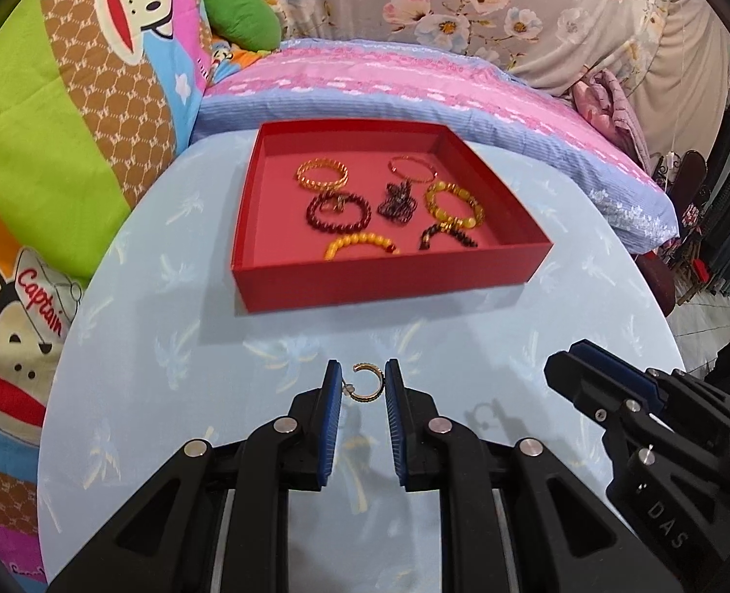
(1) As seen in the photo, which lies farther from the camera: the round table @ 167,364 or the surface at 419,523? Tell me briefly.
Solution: That would be the round table @ 167,364.
